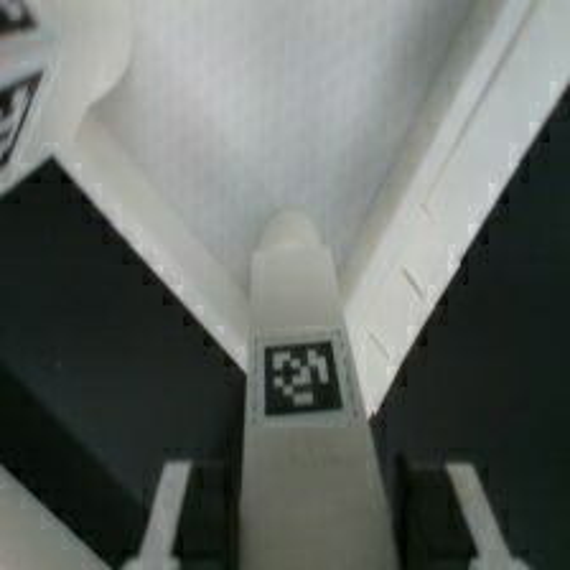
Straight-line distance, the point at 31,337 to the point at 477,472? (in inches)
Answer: 9.4
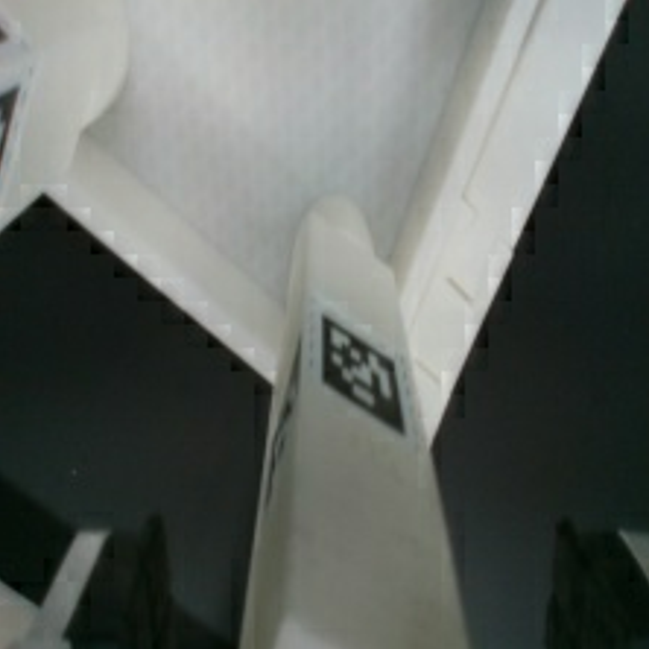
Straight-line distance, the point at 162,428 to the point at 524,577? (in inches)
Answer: 7.0
